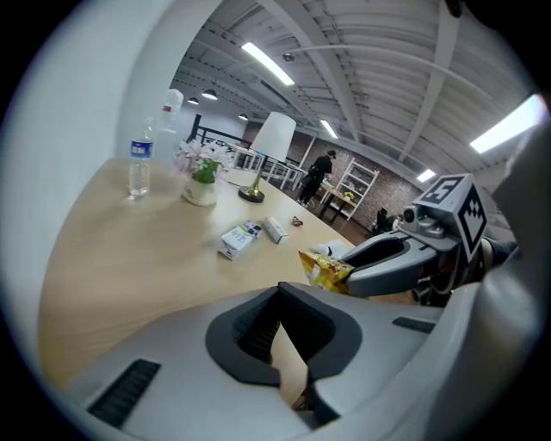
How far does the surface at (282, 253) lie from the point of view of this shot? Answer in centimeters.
36.8

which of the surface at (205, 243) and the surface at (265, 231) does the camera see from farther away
surface at (265, 231)

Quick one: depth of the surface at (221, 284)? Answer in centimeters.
21.8

